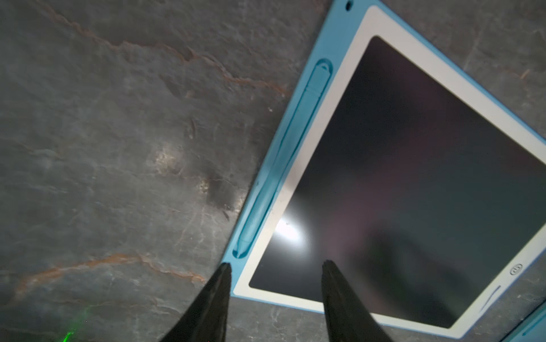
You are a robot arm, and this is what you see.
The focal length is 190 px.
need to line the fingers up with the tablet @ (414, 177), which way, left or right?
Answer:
right
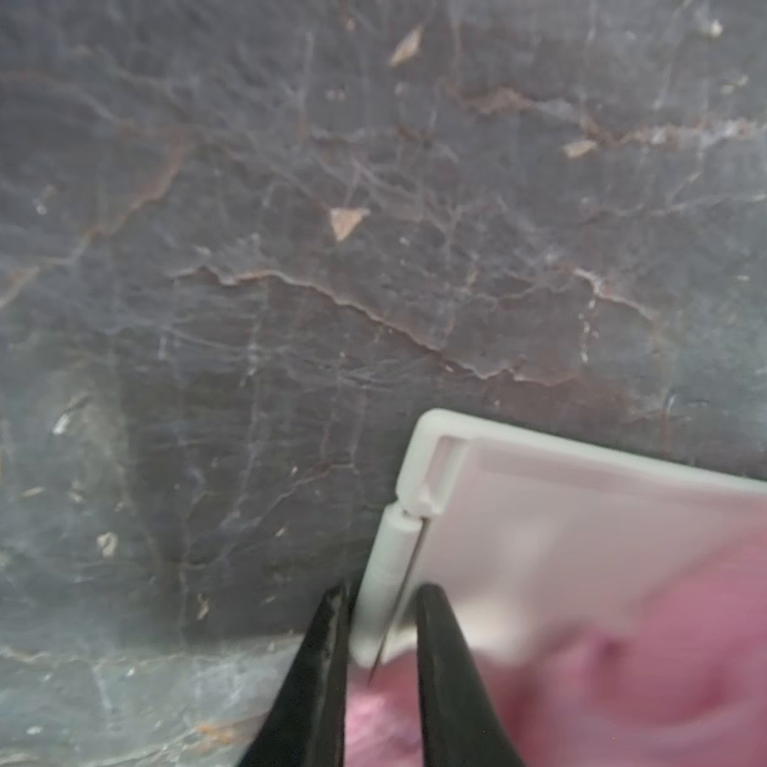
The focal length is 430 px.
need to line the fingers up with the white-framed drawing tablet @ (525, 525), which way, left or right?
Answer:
right
